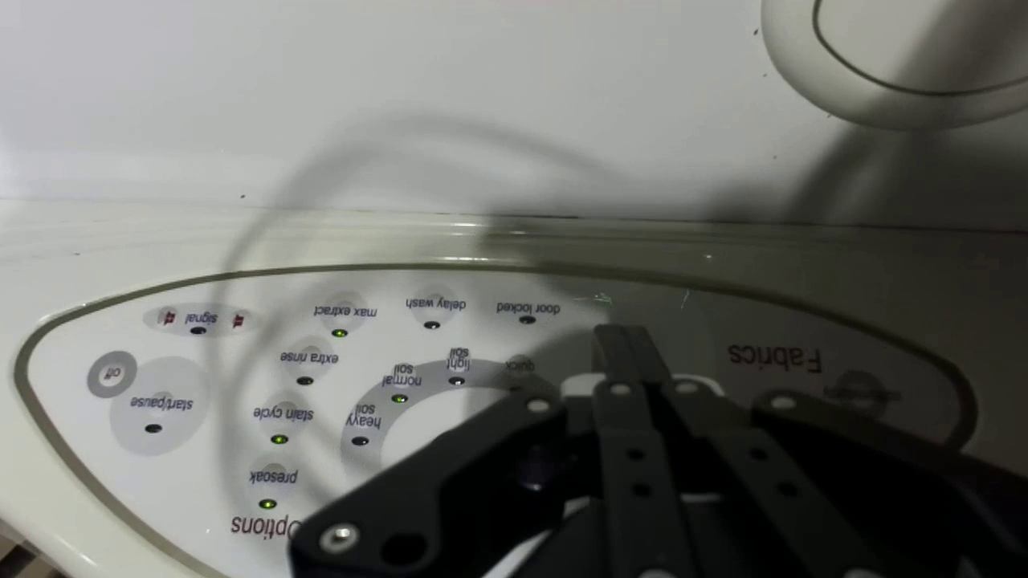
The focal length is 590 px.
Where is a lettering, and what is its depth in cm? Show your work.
Pixel: (765, 356)
Edges: (728, 356), (821, 360)
Size in the image = √((821 - 728)² + (360 - 356)²) = 93 px
Actual size ≈ 3.4 cm
Depth = focal length × actual size / size in the image = 590 × 3.4 / 93 = 21.6 cm
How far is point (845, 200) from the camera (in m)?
0.24
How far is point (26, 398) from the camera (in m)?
0.22
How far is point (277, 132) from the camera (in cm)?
23.4
